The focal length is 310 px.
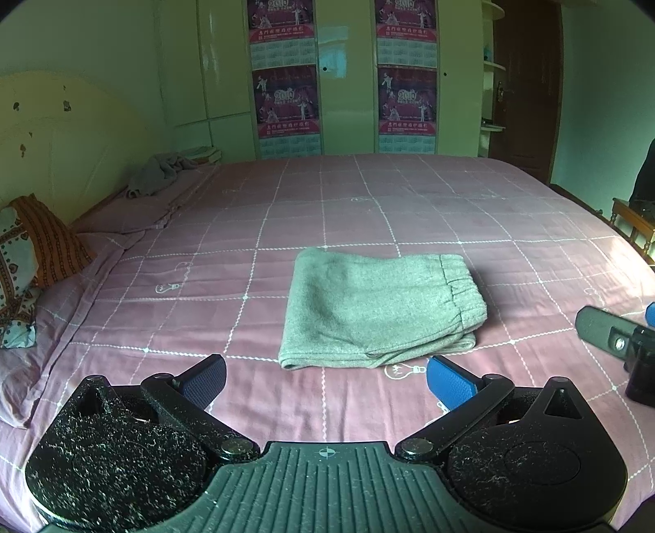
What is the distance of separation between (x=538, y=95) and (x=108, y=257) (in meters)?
3.426

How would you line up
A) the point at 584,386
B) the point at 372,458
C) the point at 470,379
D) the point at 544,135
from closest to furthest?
1. the point at 372,458
2. the point at 470,379
3. the point at 584,386
4. the point at 544,135

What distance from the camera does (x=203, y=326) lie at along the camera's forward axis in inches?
19.86

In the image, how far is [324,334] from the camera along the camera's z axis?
431 mm

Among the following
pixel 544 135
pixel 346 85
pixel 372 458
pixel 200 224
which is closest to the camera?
pixel 372 458

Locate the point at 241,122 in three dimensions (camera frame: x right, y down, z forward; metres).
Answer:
(-0.560, -0.944, 1.797)

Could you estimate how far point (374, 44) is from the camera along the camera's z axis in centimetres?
156.3

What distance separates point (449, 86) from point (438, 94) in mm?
97

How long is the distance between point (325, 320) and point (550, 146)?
3295 mm

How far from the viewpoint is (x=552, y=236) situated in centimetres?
68.2

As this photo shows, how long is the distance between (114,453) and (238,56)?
2.102 metres

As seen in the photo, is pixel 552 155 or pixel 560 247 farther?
pixel 552 155

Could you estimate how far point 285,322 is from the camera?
50.0cm

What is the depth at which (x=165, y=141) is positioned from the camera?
170.4 centimetres

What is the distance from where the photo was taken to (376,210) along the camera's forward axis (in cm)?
83.2

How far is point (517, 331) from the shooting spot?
1.453ft

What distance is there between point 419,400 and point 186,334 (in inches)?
15.46

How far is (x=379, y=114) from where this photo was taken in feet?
5.961

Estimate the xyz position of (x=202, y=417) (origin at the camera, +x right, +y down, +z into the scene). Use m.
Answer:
(-0.034, 0.040, 0.071)

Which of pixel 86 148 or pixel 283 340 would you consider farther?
pixel 86 148

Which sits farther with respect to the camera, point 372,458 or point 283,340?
point 283,340

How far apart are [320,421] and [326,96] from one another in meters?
1.894

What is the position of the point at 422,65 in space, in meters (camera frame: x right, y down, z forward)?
(0.614, -1.324, 1.633)
